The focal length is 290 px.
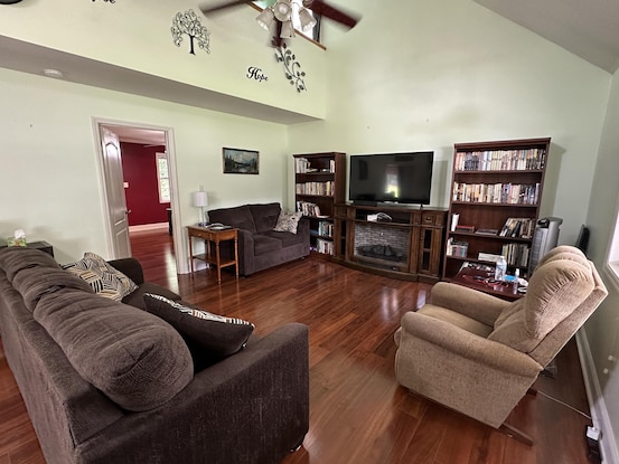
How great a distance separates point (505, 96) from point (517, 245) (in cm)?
173

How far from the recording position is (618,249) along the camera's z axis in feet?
7.08

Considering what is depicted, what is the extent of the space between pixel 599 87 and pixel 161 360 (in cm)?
429

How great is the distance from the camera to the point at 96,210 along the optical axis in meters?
3.36

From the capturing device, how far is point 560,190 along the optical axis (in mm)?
3233

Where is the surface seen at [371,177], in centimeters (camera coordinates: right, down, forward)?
(90, -81, 432)

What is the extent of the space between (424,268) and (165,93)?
397 centimetres

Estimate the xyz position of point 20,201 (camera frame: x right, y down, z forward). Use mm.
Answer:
(-2858, -299, 2810)

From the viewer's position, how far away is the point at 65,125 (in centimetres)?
303

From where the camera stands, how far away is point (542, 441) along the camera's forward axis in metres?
1.58

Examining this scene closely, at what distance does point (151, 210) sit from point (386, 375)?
7.74 m

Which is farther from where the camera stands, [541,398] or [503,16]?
[503,16]

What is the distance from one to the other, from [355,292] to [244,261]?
154 centimetres

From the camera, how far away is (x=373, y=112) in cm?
448

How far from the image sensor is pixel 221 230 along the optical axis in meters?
3.84

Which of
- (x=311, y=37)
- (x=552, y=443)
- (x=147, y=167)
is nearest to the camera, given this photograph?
(x=552, y=443)

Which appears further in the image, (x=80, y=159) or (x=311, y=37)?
(x=311, y=37)

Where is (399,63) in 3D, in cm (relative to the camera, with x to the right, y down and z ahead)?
(125, -238, 413)

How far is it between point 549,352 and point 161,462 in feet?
5.57

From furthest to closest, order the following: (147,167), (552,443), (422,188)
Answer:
(147,167)
(422,188)
(552,443)

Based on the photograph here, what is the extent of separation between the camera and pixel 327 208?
5205mm

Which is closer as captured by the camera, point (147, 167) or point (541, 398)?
point (541, 398)

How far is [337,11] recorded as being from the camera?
248cm
